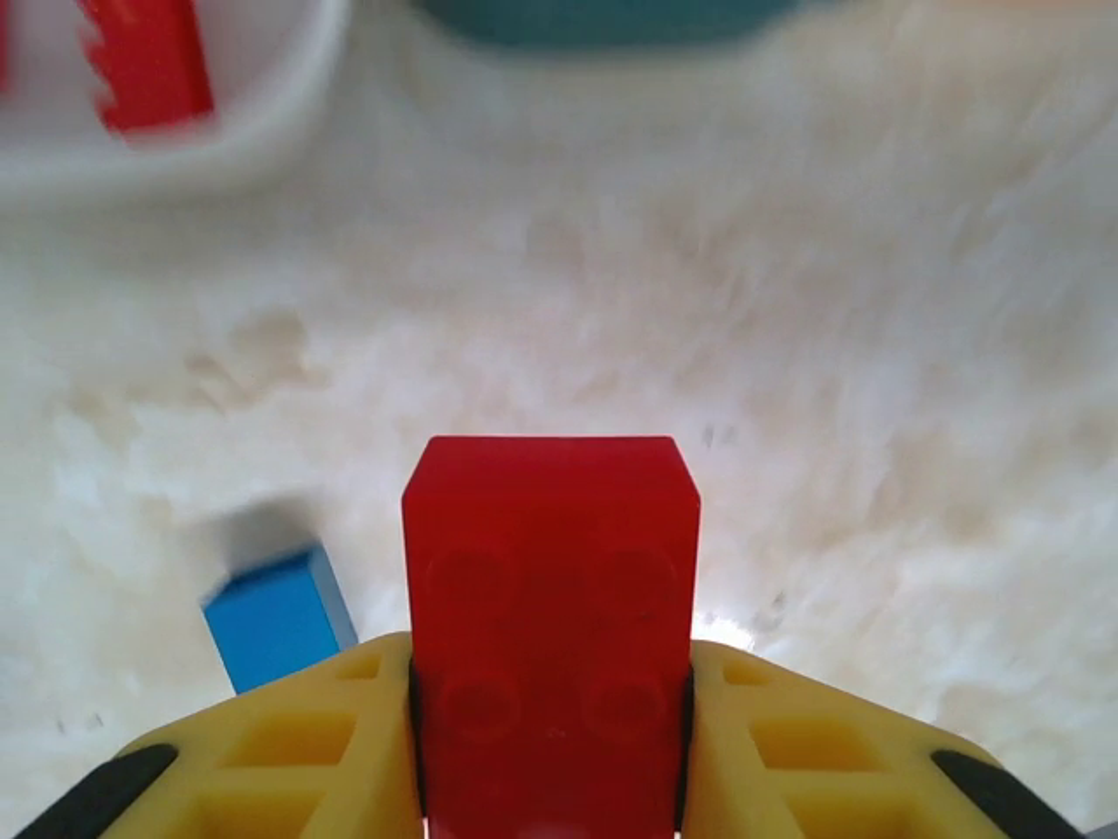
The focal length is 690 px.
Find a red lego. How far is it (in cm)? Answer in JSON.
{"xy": [549, 542], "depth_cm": 7.4}
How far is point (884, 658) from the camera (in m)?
0.275
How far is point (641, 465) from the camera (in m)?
0.080
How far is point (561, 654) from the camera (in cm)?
7.6
